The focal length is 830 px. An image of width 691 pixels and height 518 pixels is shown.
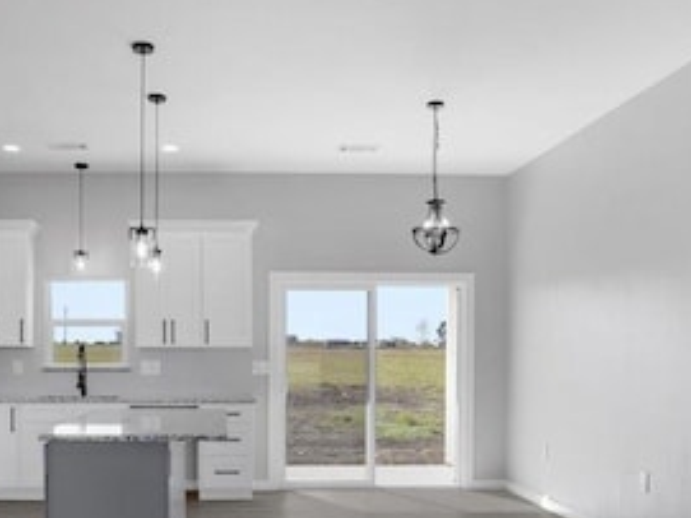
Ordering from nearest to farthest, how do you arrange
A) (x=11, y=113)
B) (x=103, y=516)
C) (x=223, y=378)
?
(x=103, y=516), (x=11, y=113), (x=223, y=378)

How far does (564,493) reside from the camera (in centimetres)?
689

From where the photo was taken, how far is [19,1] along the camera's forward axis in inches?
158

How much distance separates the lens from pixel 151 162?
7472mm

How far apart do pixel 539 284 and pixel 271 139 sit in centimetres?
269

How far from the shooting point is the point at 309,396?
8.09 meters

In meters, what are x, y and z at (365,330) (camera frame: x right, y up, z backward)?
(0.17, -0.71, -8.26)

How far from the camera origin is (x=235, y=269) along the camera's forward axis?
774cm

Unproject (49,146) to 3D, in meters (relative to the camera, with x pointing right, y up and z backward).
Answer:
(-2.45, 0.93, -6.76)

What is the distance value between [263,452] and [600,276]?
3403 millimetres

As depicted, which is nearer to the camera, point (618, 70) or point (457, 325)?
point (618, 70)

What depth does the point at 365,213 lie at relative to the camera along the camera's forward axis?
27.3 feet

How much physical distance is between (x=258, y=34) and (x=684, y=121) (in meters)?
2.65

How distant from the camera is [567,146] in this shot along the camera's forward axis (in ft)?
23.6

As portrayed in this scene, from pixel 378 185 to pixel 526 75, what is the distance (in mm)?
2970

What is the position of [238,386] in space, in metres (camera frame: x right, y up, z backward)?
(-1.04, -1.23, -7.90)

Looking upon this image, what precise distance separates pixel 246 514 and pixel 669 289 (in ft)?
11.4

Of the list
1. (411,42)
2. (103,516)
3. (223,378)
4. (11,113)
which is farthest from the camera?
(223,378)

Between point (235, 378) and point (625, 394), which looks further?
point (235, 378)

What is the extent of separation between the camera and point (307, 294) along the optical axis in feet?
26.9

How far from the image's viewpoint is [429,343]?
27.8 ft

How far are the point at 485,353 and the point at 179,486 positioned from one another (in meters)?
4.32

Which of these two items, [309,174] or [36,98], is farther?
[309,174]
